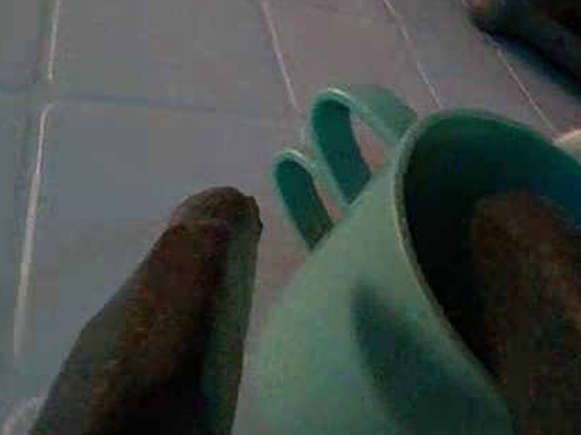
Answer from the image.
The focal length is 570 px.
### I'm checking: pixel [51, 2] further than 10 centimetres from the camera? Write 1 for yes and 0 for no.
1

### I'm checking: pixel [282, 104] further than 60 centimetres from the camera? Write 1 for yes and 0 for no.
0

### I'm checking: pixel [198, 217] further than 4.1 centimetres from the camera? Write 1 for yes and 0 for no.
1

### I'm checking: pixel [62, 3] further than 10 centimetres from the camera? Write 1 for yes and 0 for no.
1

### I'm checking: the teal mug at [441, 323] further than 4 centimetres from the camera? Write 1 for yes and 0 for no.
1

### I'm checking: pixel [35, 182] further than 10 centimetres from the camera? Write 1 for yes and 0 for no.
1

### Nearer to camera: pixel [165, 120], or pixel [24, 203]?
pixel [24, 203]

